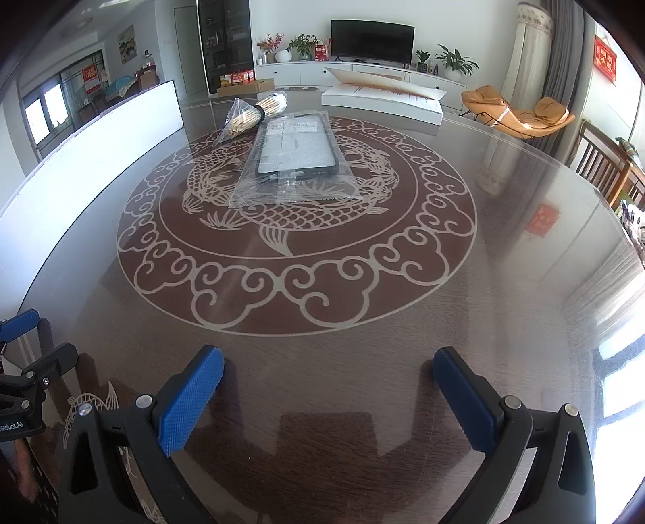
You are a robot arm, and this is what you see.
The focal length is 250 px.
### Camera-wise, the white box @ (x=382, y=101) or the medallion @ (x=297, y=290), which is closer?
the medallion

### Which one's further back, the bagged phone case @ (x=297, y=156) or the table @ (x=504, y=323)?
the bagged phone case

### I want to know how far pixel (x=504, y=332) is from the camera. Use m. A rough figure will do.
around 0.12 m

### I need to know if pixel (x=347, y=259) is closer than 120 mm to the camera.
no

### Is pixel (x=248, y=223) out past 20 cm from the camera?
no

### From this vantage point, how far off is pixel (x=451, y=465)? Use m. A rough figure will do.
around 0.08 m

